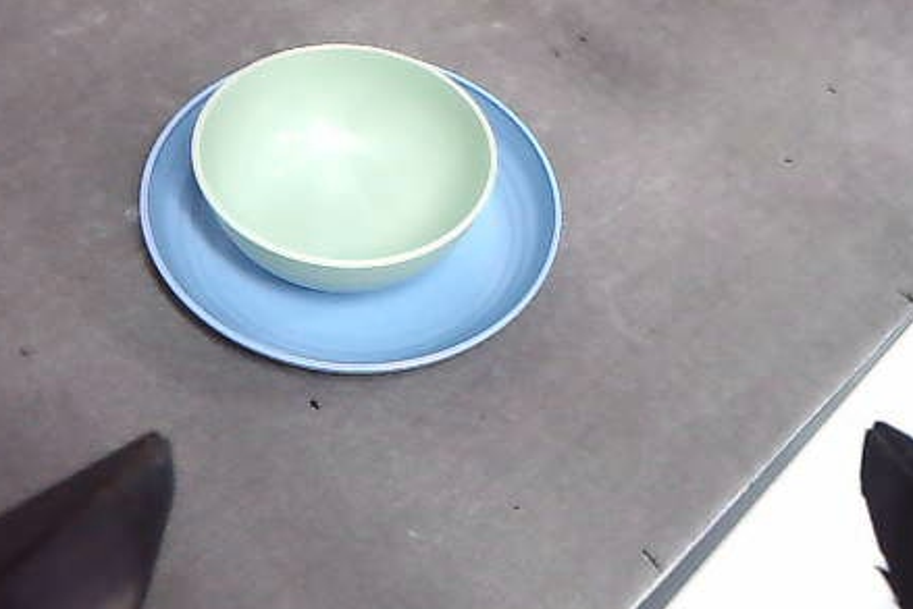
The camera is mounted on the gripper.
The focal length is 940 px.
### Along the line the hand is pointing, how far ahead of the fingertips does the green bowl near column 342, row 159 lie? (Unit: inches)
Approx. 14.6 in.

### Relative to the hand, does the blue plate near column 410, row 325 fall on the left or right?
Looks like left.

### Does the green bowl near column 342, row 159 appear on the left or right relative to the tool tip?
Should be left.

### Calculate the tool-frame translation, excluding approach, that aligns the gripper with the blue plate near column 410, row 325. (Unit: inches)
Move 2.1 in to the left and 5.0 in down.

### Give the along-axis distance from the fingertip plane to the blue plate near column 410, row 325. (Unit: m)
About 0.294 m.

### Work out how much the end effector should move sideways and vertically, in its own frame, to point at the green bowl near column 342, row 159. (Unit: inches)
The in-plane displacement from the gripper axis to the green bowl near column 342, row 159 amounts to 3.7 in to the left and 2.7 in down.

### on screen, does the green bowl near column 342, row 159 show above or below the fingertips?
In the picture, the green bowl near column 342, row 159 is above the fingertips.

